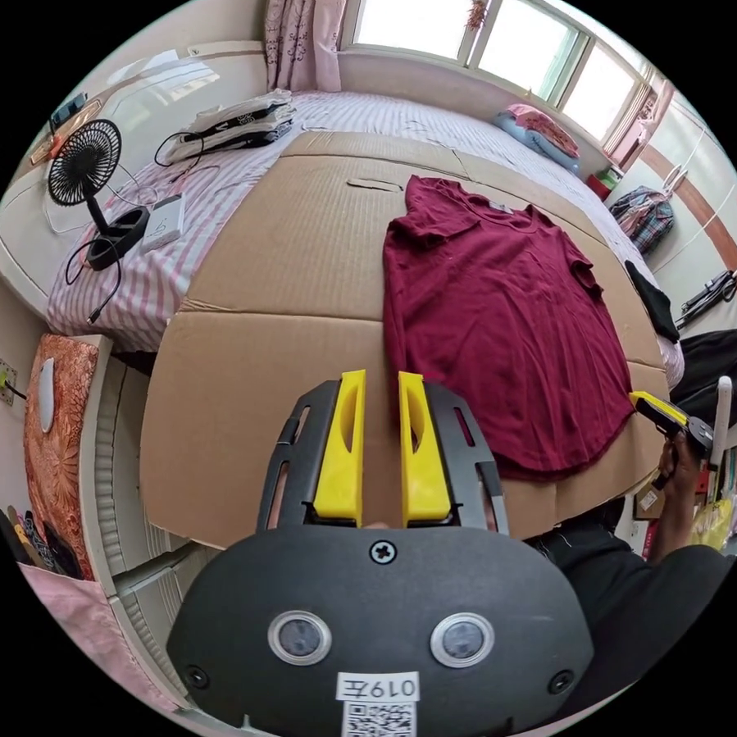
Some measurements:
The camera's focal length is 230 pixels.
Looking through the camera, the surface at <330, 353> is about 9.2 in away.
Looking through the camera, the surface at <320, 177> is about 14.7 in away.
Looking through the camera, the surface at <472, 234> is about 13.2 in away.
Looking through the camera, the surface at <407, 243> is about 11.8 in away.
Looking through the camera, the surface at <220, 197> is about 13.6 in away.
